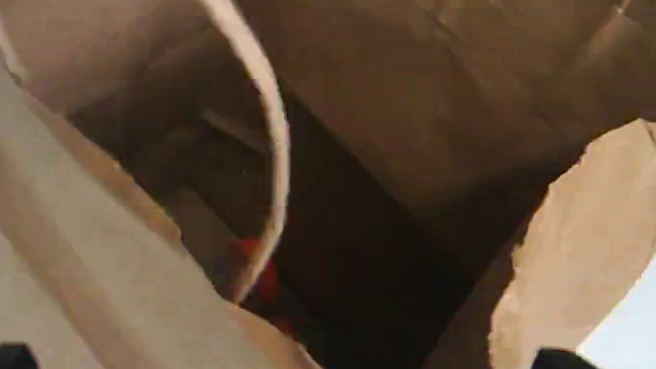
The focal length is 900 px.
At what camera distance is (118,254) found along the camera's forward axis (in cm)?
26.2

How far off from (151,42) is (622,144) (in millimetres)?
211

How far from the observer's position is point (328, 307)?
482mm

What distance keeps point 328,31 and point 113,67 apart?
0.312 feet

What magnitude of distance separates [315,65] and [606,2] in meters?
0.134

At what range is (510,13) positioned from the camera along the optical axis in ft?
1.088

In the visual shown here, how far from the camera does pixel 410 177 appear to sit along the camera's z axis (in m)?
0.396

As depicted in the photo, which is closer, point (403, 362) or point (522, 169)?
point (522, 169)

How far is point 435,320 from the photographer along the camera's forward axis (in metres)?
0.431

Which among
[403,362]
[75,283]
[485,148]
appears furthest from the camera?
[403,362]

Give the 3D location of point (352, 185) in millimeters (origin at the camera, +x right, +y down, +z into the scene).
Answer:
(12, 0, 421)

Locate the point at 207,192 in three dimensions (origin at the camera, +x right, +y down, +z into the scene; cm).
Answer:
(-6.8, 0.4, 50.0)

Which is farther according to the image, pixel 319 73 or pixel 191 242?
pixel 191 242

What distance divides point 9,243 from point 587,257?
0.201 metres

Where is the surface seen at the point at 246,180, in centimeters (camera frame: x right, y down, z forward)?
(-4.3, -0.2, 47.7)

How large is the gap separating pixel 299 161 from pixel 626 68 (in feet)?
0.560

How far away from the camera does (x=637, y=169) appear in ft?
0.920

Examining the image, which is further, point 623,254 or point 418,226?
point 418,226

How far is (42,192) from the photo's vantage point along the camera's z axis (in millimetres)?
276

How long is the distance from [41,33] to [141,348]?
0.132m

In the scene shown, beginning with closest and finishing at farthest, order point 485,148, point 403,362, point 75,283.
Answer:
point 75,283
point 485,148
point 403,362

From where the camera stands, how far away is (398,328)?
17.79 inches

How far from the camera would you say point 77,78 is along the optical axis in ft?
1.250
